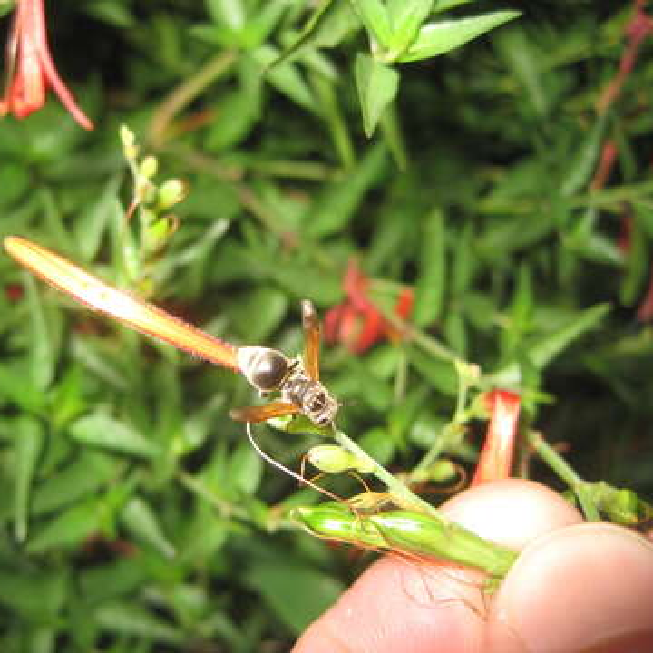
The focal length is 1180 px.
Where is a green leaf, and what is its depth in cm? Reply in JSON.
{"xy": [552, 343], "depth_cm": 19.1}
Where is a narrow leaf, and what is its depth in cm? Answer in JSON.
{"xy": [24, 472], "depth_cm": 18.4}
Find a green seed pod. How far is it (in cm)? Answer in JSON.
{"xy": [407, 536], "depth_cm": 14.9}
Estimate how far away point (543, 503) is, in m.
0.17
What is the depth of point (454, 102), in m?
0.23
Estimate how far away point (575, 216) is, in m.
0.22
